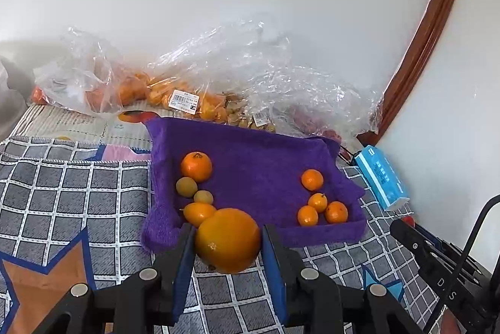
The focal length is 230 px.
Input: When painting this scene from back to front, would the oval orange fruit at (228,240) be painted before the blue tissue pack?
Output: no
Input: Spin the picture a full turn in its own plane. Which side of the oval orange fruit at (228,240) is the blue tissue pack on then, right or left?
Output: right
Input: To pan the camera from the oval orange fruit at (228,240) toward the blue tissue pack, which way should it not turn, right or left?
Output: left
